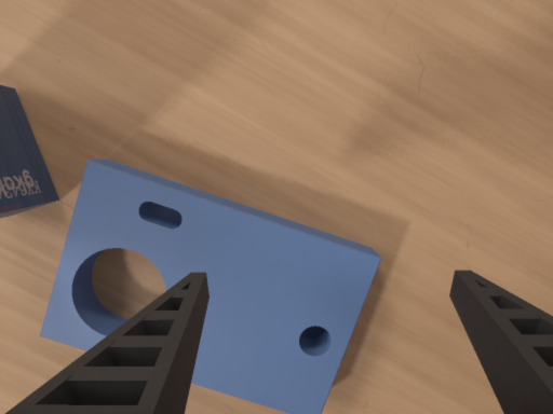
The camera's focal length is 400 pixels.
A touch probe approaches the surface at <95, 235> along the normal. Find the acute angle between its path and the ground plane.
About 90 deg
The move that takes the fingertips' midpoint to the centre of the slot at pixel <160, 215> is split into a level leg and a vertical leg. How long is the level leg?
About 54 mm
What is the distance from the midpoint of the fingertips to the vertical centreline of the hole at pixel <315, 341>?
About 33 mm
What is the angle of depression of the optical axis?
About 82 deg
